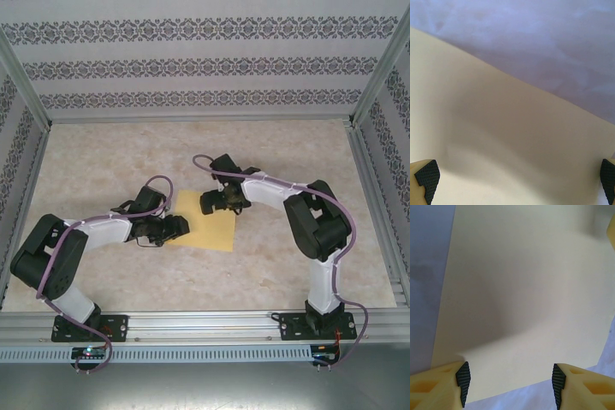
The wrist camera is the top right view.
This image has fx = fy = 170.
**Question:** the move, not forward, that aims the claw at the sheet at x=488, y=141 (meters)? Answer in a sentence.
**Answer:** Depth aside, aligning with the sheet at x=488, y=141 needs a move of 0.018 m left and 0.009 m up.

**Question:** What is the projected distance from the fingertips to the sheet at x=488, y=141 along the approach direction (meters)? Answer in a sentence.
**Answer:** The fingertips would come level with the sheet at x=488, y=141 after a forward move of 0.012 m.

